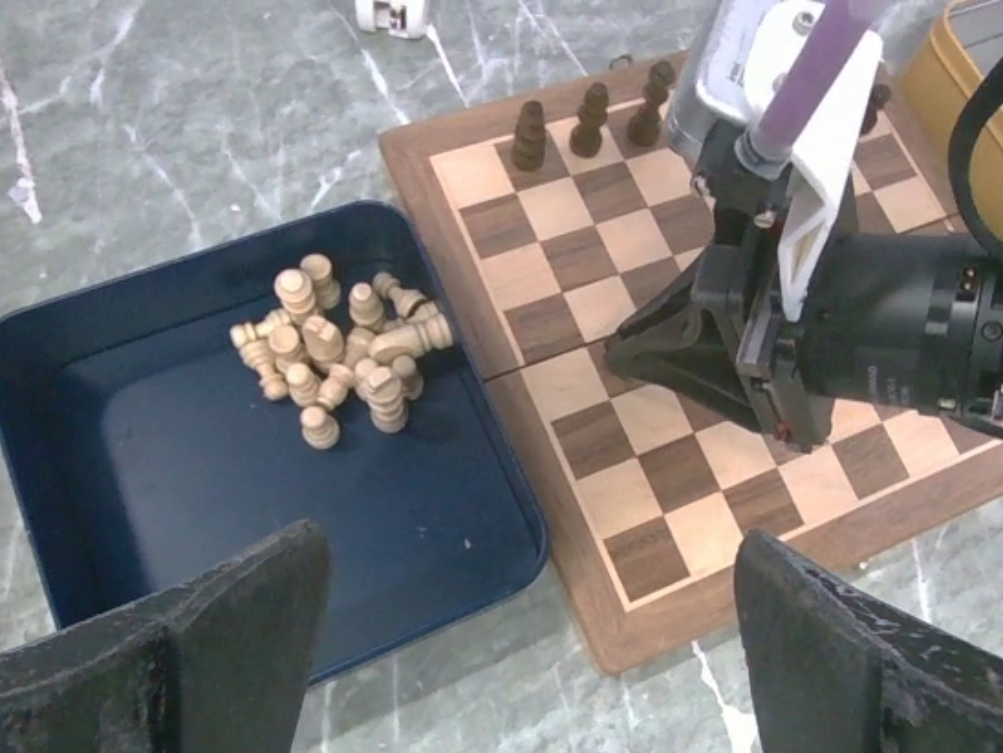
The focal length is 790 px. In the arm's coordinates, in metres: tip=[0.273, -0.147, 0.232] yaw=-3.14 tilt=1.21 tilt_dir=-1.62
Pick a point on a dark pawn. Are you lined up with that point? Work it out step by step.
Dark pawn: at (593, 109)
Where the gripper would land if it went straight down: (480, 634)
Error right in the picture ≈ 0.041 m
Error up in the picture ≈ 0.243 m
Picture right, in the arm's axes = (cos(yaw), sin(yaw)) = (cos(-3.14), sin(-3.14)) = (-1.000, -0.002)
Picture up, in the arm's axes = (-sin(yaw), cos(yaw)) = (0.002, -1.000)
Move = error right × picture right + error up × picture up = 0.041 × (-1.000, -0.002) + 0.243 × (0.002, -1.000) = (-0.041, -0.243) m
Goal = tip + move = (0.273, -0.147) + (-0.041, -0.243) = (0.232, -0.390) m
Distance to move = √((-0.041)² + (-0.243)²) = 0.246 m
Lined up (within 0.02 m)? 0.246 ≥ 0.02, so no
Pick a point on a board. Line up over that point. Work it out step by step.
Board: at (560, 242)
Where the gripper would land if it went straight down: (480, 634)
Error right in the picture ≈ 0.030 m
Error up in the picture ≈ 0.188 m
Picture right, in the arm's axes = (cos(yaw), sin(yaw)) = (cos(-3.14), sin(-3.14)) = (-1.000, -0.002)
Picture up, in the arm's axes = (-sin(yaw), cos(yaw)) = (0.002, -1.000)
Move = error right × picture right + error up × picture up = 0.030 × (-1.000, -0.002) + 0.188 × (0.002, -1.000) = (-0.030, -0.188) m
Goal = tip + move = (0.273, -0.147) + (-0.030, -0.188) = (0.243, -0.335) m
Distance to move = √((-0.030)² + (-0.188)²) = 0.190 m
Lined up before moving (within 0.02 m)? 0.190 ≥ 0.02, so no
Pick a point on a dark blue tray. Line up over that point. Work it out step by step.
Dark blue tray: at (167, 468)
Where the gripper would land if it went straight down: (480, 634)
Error right in the picture ≈ -0.148 m
Error up in the picture ≈ 0.070 m
Picture right, in the arm's axes = (cos(yaw), sin(yaw)) = (cos(-3.14), sin(-3.14)) = (-1.000, -0.002)
Picture up, in the arm's axes = (-sin(yaw), cos(yaw)) = (0.002, -1.000)
Move = error right × picture right + error up × picture up = -0.148 × (-1.000, -0.002) + 0.070 × (0.002, -1.000) = (0.148, -0.070) m
Goal = tip + move = (0.273, -0.147) + (0.148, -0.070) = (0.421, -0.217) m
Distance to move = √(0.148² + (-0.070)²) = 0.164 m
Lined up before moving (within 0.02 m)? 0.164 ≥ 0.02, so no
